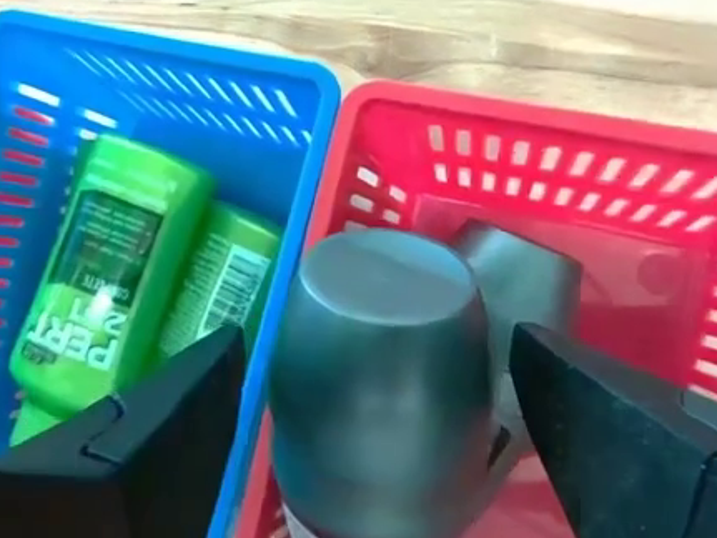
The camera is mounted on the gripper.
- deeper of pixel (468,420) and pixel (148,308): pixel (148,308)
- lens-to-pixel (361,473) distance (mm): 92
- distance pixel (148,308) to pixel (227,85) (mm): 68
